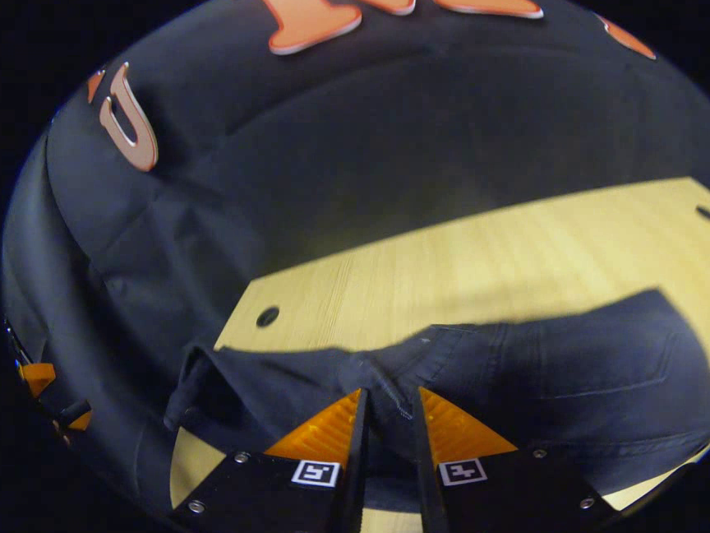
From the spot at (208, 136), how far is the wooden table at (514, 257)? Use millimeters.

Around 515 millimeters.

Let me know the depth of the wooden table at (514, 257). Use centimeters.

Around 29.0 centimeters.

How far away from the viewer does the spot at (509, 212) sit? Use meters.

Around 0.373 meters.

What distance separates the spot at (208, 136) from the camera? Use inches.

Around 13.5 inches.

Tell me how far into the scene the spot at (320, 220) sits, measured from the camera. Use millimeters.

Around 475 millimeters.

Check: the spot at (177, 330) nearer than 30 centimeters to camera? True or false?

False.

